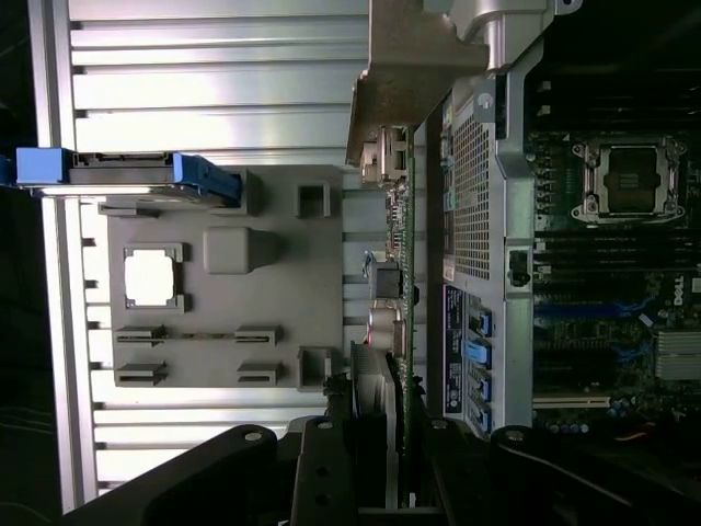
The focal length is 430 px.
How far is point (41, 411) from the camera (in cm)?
129.5
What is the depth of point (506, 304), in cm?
24.0
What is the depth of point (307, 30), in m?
0.391
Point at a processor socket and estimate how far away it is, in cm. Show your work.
Location: (631, 174)
Opposite edges: (584, 180), (678, 180)
Apparent size = 678 − 584 = 94 px
Physical size ≈ 8.4 cm
Depth = focal length × physical size / apparent size = 430 × 8.4 / 94 = 38.4 cm
